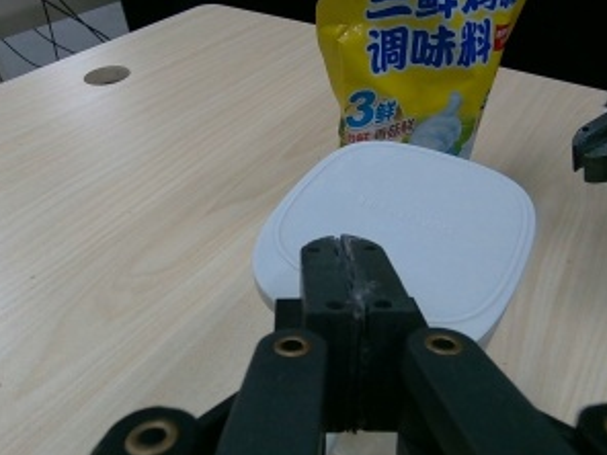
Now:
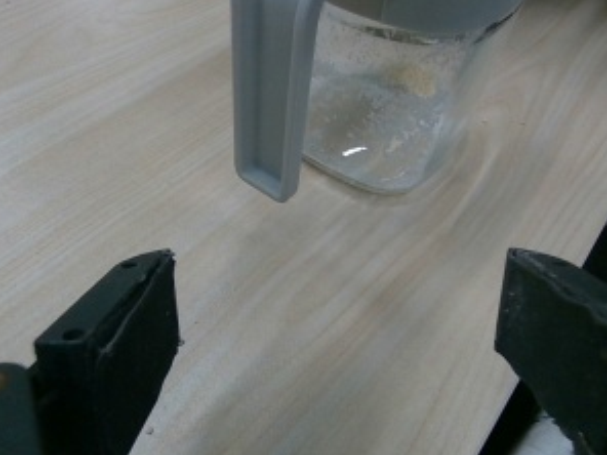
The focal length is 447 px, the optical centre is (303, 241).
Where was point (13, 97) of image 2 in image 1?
[45, 395]
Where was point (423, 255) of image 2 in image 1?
out of view
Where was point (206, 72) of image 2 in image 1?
[215, 341]
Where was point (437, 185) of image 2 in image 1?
hidden
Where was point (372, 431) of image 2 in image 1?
out of view
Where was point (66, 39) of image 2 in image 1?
[87, 316]
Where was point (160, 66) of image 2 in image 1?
[174, 338]
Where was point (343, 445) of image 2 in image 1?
out of view
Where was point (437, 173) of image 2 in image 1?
hidden
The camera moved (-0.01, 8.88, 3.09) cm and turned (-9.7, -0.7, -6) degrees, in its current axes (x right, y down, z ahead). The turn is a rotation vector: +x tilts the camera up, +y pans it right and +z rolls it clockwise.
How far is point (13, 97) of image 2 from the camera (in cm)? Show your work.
Same point in image 1: (45, 395)
Lens distortion: small
With the camera's turn undone = (45, 395) rotated by (9.7, 0.7, 6) degrees = (51, 288)
Shift in y = 288 - 97 = 191 px
Pixels from centre = 288 - 241 = 47 px
Depth = (focal length × move down - pixels from centre × move ahead) / shift = (447 × 8.88 - 47 × 3.09) / 191 = (3969.36 - 145.23) / 191 = 3824.13 / 191 = 20.0 cm
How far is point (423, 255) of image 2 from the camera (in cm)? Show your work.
Same point in image 1: out of view, so can't triangulate
Depth by eye ≈ 16.1 cm
